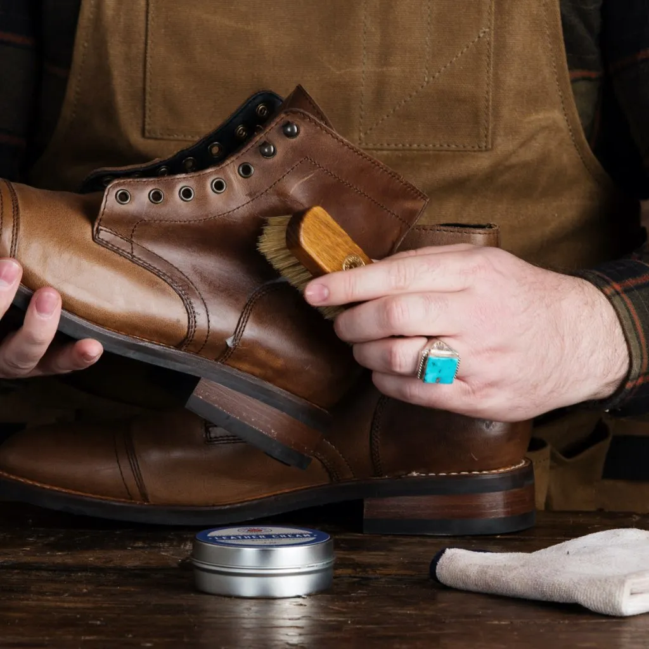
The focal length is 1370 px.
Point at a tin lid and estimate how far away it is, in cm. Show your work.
Pixel: (263, 547)
Opposite edges: (194, 546), (333, 547)
Size in the image = sqrt((333 - 194)**2 + (547 - 546)**2) = 139 px
Real size ~ 7.8 cm
Distance from the camera = focal length * real size / size in the image = 1370 * 7.8 / 139 = 76.9 cm
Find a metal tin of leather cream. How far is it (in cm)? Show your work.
Pixel: (263, 561)
Opposite edges: (191, 561), (333, 562)
Size in the image = sqrt((333 - 191)**2 + (562 - 561)**2) = 142 px
Real size ~ 7.9 cm
Distance from the camera = focal length * real size / size in the image = 1370 * 7.9 / 142 = 76.2 cm
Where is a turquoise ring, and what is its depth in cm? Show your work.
Pixel: (438, 362)
Opposite edges: (435, 382), (440, 341)
Size in the image = sqrt((440 - 435)**2 + (382 - 341)**2) = 41 px
Real size ~ 2.6 cm
Distance from the camera = focal length * real size / size in the image = 1370 * 2.6 / 41 = 86.9 cm
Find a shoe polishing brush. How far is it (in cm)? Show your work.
Pixel: (309, 248)
Opposite edges: (264, 229), (366, 265)
Size in the image = sqrt((366 - 264)**2 + (265 - 229)**2) = 108 px
Real size ~ 6.6 cm
Distance from the camera = focal length * real size / size in the image = 1370 * 6.6 / 108 = 83.7 cm
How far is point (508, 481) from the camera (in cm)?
94.3
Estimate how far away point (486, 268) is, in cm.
86.2
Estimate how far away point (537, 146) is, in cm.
105.1
